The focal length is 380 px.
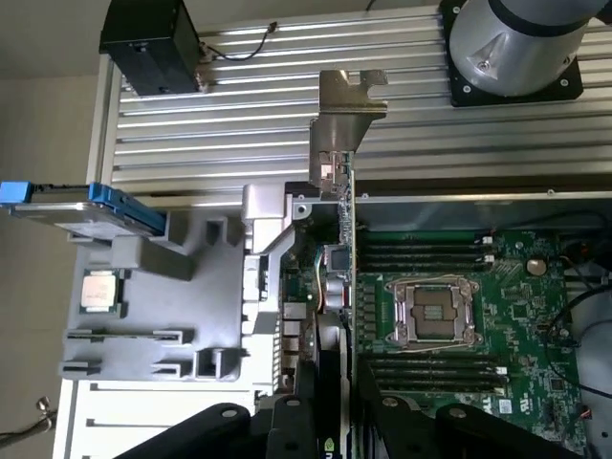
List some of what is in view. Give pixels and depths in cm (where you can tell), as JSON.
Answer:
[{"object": "gpu", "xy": [350, 278]}, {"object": "blue-edged drive", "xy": [85, 207], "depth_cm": 33.7}, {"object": "grey tray", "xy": [142, 286], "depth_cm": 46.4}, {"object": "processor chip", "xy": [99, 293], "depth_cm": 45.2}]

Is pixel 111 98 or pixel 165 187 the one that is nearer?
pixel 165 187

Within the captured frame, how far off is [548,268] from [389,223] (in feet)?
0.589

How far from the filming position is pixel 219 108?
51.6 cm

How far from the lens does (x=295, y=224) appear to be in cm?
30.8

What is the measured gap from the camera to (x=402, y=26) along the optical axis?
51.8cm

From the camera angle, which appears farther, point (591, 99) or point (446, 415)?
point (591, 99)

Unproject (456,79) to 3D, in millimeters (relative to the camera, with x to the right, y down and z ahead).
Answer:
(196, -199, 483)

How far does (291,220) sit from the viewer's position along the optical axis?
0.971 ft

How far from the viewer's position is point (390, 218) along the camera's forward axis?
386 millimetres

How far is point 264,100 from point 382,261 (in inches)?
10.52

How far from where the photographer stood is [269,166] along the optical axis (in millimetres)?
488

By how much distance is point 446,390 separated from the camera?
38.9 cm

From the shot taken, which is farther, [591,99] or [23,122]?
[23,122]

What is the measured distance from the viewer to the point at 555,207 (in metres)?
0.307

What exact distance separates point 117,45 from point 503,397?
57.3cm

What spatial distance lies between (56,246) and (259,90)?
1257mm

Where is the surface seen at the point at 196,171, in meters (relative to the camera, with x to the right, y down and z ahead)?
(-0.144, -0.082, 0.498)
